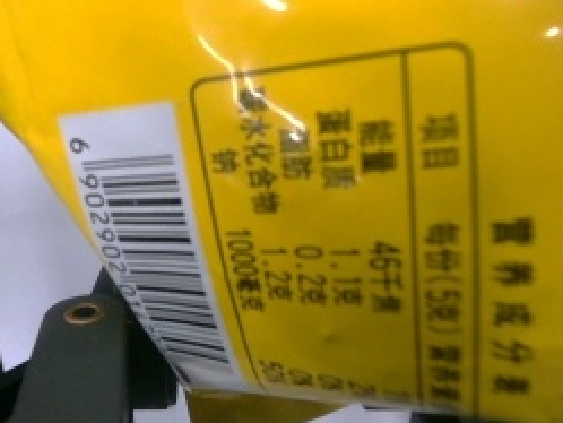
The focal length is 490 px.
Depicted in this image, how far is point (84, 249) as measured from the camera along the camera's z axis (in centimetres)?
21.3

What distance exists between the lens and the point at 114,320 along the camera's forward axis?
0.251 ft

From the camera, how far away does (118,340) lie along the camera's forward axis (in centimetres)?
7.2

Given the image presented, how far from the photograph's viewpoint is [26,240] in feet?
0.728

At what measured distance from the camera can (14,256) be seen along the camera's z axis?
0.714 ft

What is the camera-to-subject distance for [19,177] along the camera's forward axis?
24.7 centimetres
